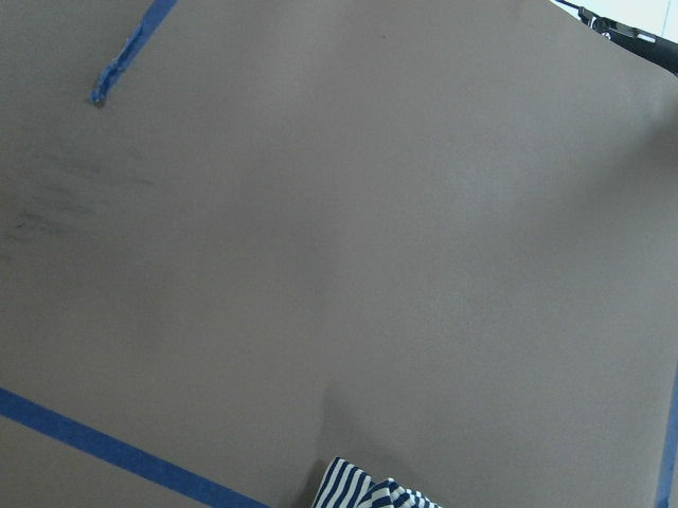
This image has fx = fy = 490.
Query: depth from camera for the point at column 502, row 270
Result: Somewhere near 306 mm.
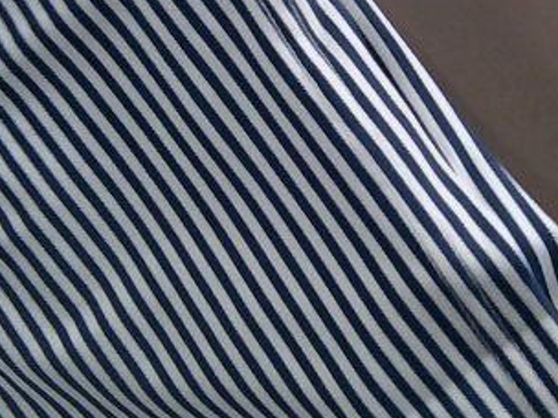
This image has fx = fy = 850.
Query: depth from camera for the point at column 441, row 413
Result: Somewhere near 235 mm.
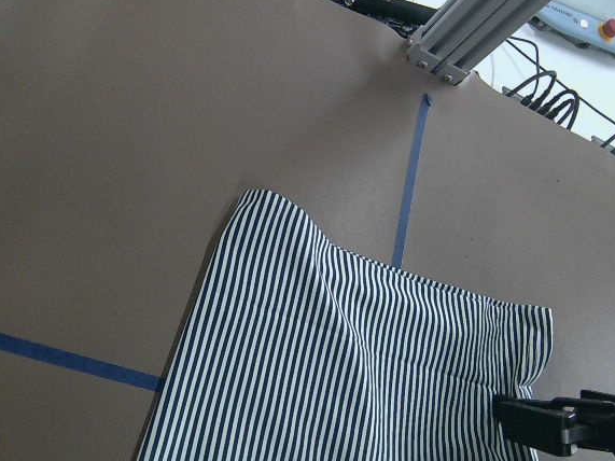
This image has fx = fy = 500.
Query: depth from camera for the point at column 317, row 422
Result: Somewhere near 374 mm.
